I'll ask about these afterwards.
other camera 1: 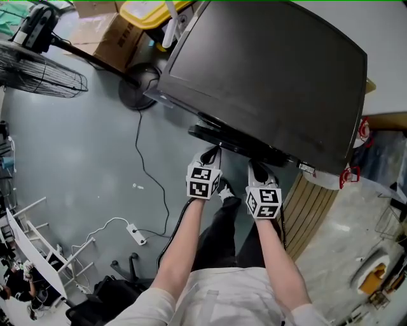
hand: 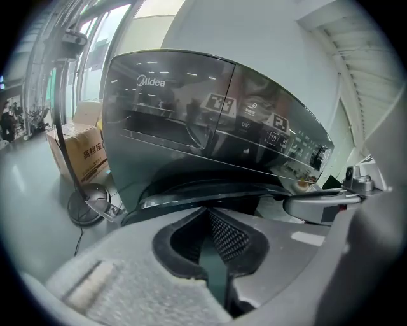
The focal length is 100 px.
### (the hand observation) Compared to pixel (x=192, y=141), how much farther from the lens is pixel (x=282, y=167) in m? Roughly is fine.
0.02 metres

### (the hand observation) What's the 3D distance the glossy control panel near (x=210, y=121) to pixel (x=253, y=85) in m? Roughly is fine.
0.08 metres

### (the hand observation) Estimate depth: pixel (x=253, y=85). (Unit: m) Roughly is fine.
0.10 metres

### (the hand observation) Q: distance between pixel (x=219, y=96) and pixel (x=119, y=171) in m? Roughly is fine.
0.24 metres

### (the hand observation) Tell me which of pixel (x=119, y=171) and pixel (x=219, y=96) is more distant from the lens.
pixel (x=119, y=171)

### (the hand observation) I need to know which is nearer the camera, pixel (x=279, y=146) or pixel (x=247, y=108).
pixel (x=247, y=108)

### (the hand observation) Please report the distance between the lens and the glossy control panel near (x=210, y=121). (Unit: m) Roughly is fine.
0.12 metres

